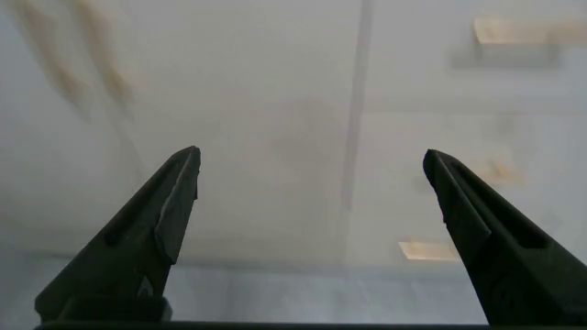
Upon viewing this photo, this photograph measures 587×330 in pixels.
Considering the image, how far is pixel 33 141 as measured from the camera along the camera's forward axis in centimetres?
56.7

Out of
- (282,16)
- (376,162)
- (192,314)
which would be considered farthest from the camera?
(192,314)

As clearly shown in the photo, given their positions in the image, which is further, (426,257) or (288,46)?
(426,257)

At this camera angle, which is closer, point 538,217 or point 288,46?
point 288,46

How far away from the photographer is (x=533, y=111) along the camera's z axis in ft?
1.519

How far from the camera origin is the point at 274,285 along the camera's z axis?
31.52 inches

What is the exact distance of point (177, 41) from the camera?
16.60 inches

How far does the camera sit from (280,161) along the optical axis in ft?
1.843

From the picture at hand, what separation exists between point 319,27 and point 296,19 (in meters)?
0.032

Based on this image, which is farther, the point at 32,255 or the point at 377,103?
the point at 32,255

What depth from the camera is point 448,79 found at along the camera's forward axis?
17.24 inches

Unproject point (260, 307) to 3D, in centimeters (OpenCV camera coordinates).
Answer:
(-7.8, 36.5, 76.1)

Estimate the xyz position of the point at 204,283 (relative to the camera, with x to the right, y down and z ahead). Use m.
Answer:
(-0.235, 0.323, 0.807)

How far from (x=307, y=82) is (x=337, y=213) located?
309 mm

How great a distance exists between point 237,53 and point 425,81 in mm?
275

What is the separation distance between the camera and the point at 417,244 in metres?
0.701

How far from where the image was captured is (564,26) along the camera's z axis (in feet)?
1.254

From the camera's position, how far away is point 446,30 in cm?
39.5

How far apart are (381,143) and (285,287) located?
487mm

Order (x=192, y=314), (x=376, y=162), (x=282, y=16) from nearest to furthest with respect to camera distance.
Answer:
(x=282, y=16), (x=376, y=162), (x=192, y=314)

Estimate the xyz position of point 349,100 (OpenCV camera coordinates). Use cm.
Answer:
(9.0, -9.8, 46.7)

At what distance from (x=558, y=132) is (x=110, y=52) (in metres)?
0.703

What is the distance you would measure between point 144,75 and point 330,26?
28.7 cm
